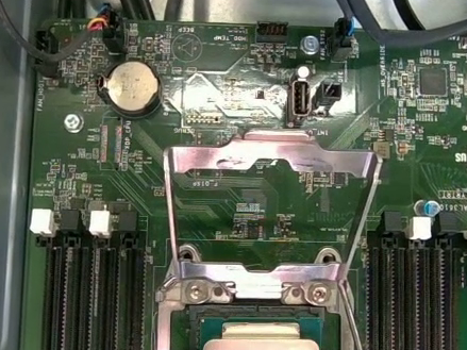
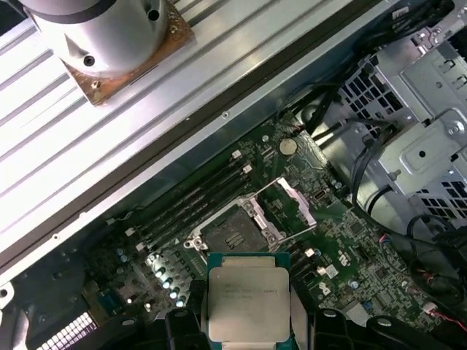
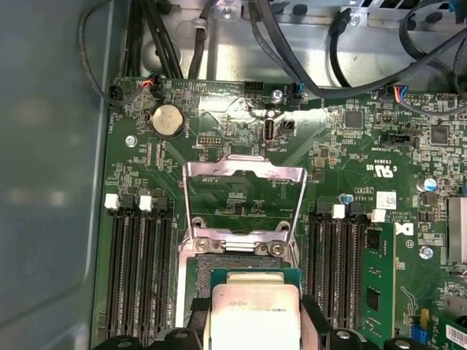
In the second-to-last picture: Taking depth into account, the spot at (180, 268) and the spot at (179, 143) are 188 millimetres apart.
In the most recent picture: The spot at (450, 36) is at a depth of 229 millimetres.
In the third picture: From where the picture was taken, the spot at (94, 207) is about 194 millimetres away.
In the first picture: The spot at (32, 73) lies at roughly 171 millimetres from the camera.
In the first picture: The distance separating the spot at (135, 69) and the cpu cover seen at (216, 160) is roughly 70 millimetres.
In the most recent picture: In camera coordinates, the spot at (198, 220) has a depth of 200 millimetres.
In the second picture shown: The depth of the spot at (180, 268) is 329 millimetres.
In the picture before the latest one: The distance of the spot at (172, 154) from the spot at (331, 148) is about 230 millimetres.
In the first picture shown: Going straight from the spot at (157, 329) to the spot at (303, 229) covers 69 millimetres.
